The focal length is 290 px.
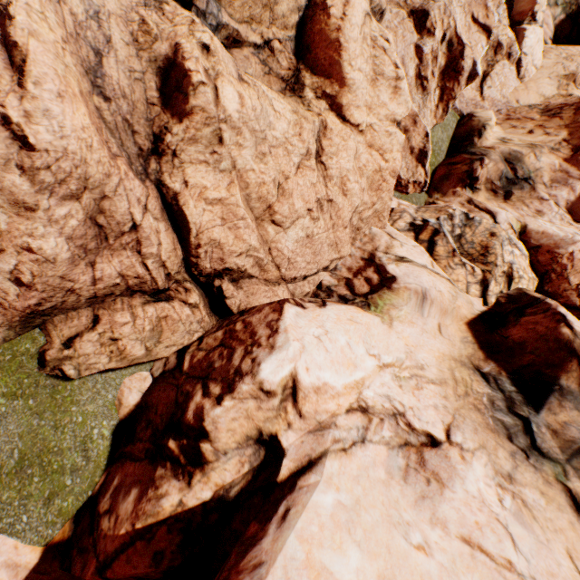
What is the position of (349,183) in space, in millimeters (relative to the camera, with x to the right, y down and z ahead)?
(1501, -2692, 7332)

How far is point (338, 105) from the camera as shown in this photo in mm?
6910

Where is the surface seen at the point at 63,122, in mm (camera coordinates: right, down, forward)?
(-3289, -2432, 4219)

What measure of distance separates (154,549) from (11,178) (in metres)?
5.73

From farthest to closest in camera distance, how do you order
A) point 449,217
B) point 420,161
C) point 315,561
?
point 420,161 > point 449,217 > point 315,561

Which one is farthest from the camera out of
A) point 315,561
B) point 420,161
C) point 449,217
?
point 420,161

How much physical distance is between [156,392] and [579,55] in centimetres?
2174

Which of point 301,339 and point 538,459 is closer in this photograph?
point 301,339

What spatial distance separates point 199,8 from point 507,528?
1029 centimetres

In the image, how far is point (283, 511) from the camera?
361 cm

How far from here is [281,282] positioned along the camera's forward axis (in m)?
7.21

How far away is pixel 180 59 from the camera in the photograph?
17.4 feet

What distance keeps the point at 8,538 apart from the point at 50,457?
1.16 metres

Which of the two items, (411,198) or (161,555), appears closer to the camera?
(161,555)

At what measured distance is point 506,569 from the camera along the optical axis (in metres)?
3.85

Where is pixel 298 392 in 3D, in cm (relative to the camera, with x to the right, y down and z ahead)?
(14, 171, 482)

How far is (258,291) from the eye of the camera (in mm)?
6848

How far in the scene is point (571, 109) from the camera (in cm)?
1102

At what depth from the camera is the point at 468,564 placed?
3.91 m

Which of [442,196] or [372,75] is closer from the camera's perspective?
[372,75]

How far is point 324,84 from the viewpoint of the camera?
6.84 m

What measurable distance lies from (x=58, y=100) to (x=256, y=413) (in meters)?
5.45

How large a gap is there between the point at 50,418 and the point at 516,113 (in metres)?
18.3
